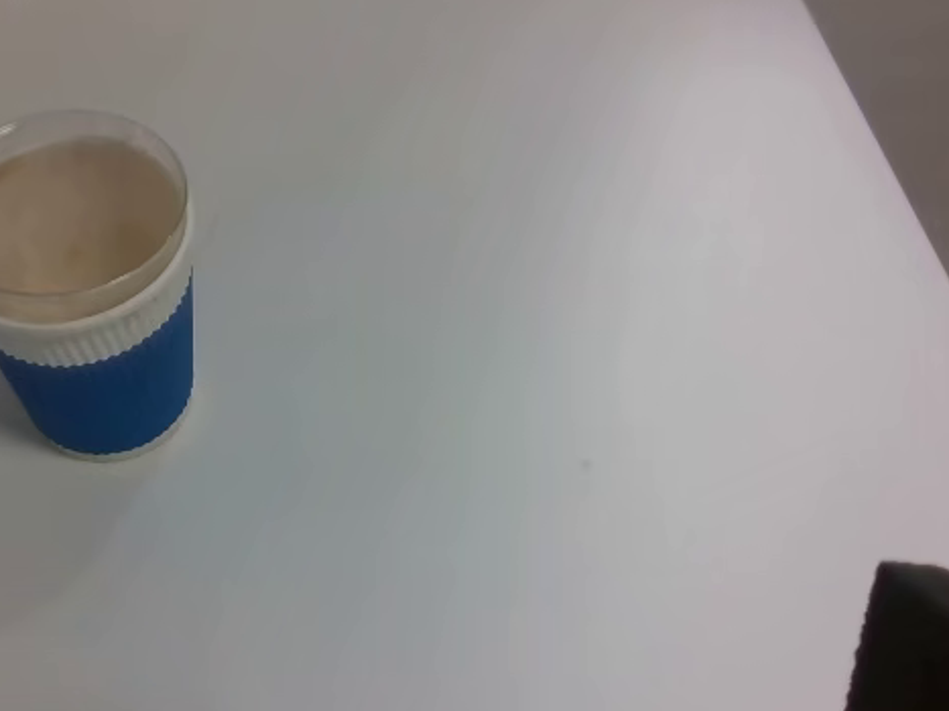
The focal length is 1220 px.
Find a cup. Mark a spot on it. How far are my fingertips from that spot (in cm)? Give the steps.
Where the fingertips would meet: at (362, 703), depth ≈ 12.0 cm
Cup: at (96, 360), depth ≈ 34.5 cm
Ahead = object depth − fingertip depth = 34.5 − 12.0 = 22.5 cm
Right of the fingertips ≈ -6.6 cm
Down from the fingertips ≈ -3.9 cm
Straight-line distance = √(ahead² + right² + down²) = √(22.5² + (-6.6)² + (-3.9)²) = 23.8 cm
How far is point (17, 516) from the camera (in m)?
0.387
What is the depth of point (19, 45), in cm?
53.3
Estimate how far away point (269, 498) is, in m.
0.390
